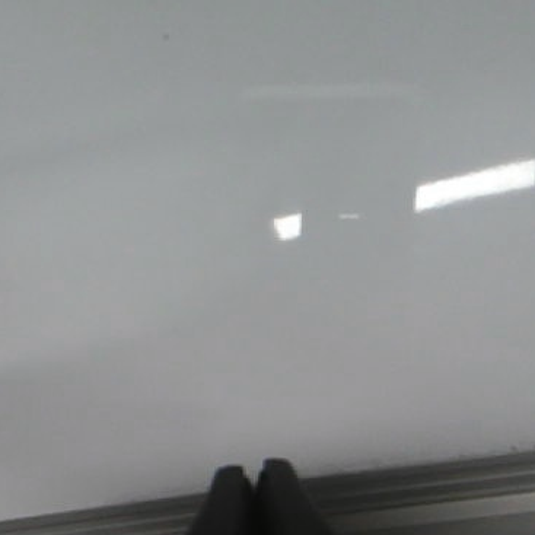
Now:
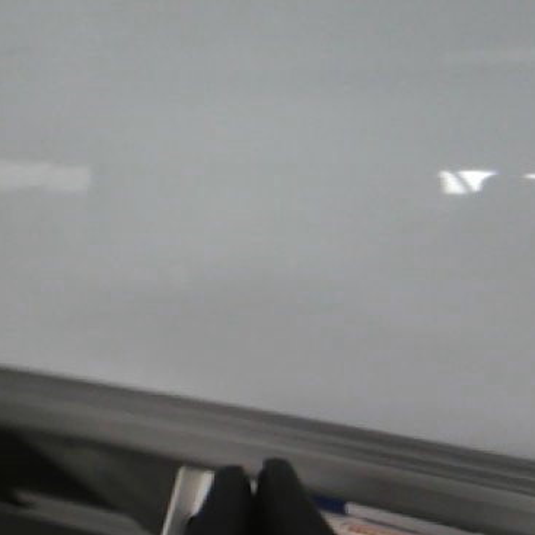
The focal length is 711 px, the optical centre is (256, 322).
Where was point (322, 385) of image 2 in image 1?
out of view
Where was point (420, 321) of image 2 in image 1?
[55, 377]
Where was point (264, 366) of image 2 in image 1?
out of view
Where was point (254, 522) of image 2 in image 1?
on the gripper
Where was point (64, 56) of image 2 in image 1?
out of view
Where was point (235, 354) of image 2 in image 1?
out of view
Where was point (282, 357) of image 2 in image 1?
out of view
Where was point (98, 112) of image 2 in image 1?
out of view
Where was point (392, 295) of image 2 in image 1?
[21, 358]
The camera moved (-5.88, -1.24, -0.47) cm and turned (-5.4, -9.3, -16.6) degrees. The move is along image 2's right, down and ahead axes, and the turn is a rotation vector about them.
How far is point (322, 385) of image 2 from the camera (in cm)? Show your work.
In image 1: out of view, so can't triangulate
Depth ≈ 18.6 cm
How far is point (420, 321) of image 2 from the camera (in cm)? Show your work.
In image 1: (55, 377)
Lens distortion: small
With the camera's turn undone = (55, 377) rotated by (5.4, 9.3, 16.6) degrees = (176, 268)
Disparity in x = 176 − 420 = -244 px
Pixels from centre = 176 − 256 = -80 px
Depth = (focal length × move right − pixels from centre × move ahead) ÷ disparity = (711 × (-5.88) − (-80) × (-0.47)) ÷ (-244) = (-4180.68 − 37.6) ÷ (-244) = -4218.28 ÷ (-244) = 17.3 cm
